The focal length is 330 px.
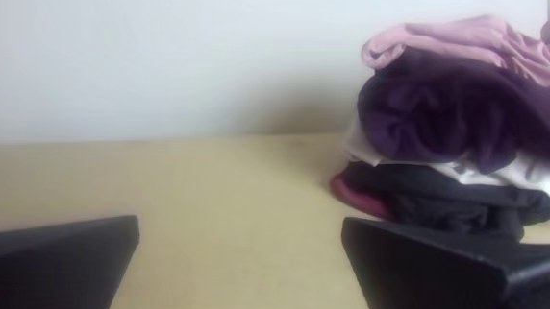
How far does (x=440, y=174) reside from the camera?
0.298 m

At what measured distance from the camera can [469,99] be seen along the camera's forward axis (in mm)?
257

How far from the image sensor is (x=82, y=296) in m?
0.067

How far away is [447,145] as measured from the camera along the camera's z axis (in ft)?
0.942

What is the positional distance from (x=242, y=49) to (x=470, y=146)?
49.0cm

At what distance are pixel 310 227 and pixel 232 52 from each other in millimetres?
442

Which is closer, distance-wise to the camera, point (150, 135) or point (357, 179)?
point (357, 179)

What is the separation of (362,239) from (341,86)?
1.968 ft

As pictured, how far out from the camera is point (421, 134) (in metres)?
0.301

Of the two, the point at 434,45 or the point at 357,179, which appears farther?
the point at 357,179

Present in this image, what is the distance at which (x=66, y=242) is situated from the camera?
6.4cm

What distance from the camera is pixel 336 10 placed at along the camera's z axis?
1.941 ft

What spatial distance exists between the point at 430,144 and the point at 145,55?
0.605 meters

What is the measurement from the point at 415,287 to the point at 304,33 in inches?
24.19

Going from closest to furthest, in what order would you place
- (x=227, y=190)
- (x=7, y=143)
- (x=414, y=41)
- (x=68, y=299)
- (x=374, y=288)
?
1. (x=68, y=299)
2. (x=374, y=288)
3. (x=414, y=41)
4. (x=227, y=190)
5. (x=7, y=143)

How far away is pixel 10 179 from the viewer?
0.478 metres

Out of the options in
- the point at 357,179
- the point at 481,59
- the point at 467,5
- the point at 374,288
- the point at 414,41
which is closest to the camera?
the point at 374,288

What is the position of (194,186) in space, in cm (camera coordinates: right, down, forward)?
(-10.6, 4.3, 43.0)

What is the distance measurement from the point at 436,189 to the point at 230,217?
0.717 ft

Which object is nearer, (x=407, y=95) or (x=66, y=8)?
(x=407, y=95)

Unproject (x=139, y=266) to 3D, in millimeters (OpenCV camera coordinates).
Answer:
(-127, 109, 285)

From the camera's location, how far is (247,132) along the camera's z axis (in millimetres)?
720

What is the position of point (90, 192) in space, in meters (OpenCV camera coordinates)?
(-0.266, 0.058, 0.427)
